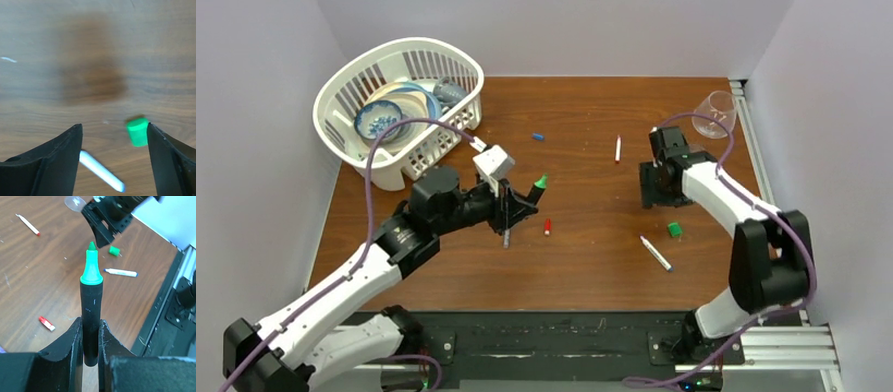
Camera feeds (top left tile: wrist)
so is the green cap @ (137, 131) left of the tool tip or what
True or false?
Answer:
false
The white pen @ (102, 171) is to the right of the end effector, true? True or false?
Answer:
false
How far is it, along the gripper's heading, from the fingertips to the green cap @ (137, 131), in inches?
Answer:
1
